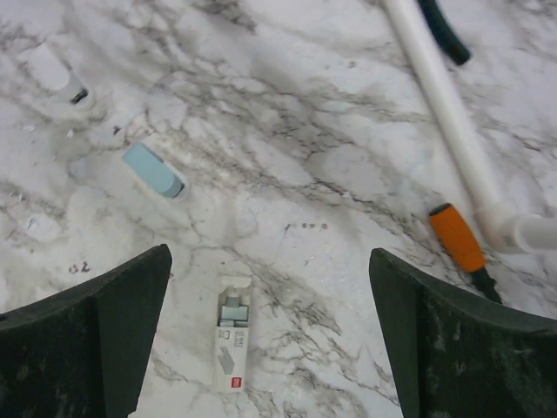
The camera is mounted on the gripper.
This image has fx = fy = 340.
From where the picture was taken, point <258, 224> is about 32.8 cm away.
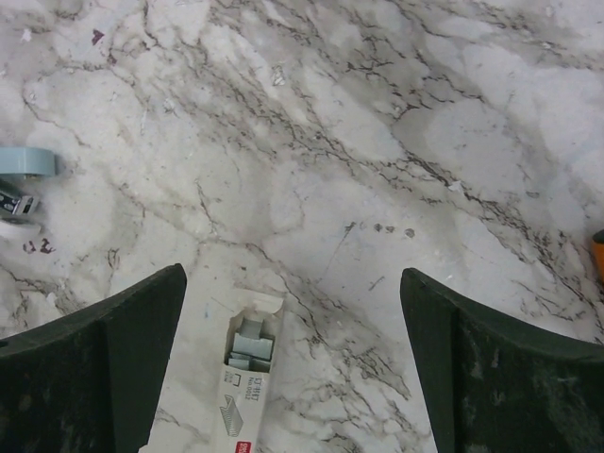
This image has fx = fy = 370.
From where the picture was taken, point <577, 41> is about 20.5 cm away.
